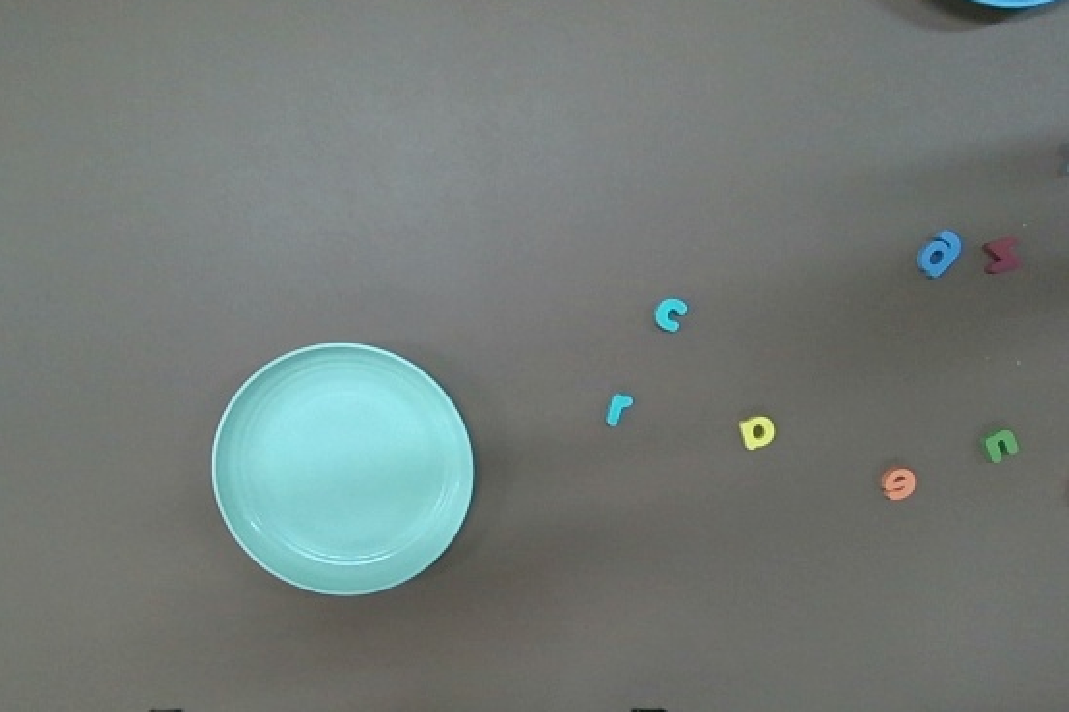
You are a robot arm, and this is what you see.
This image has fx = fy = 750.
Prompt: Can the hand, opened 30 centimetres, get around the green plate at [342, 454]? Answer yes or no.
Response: Yes

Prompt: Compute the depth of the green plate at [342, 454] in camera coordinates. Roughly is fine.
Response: 59 centimetres

